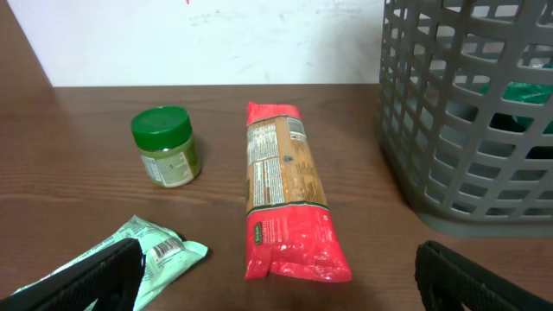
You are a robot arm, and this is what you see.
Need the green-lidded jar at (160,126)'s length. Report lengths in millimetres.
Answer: 99 millimetres
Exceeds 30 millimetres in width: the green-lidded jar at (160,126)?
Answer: yes
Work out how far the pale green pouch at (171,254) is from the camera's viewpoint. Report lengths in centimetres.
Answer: 24.0 centimetres
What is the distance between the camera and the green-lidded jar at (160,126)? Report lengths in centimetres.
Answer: 31.6 centimetres
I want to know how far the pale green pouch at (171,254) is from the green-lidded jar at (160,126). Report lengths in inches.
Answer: 5.8 inches
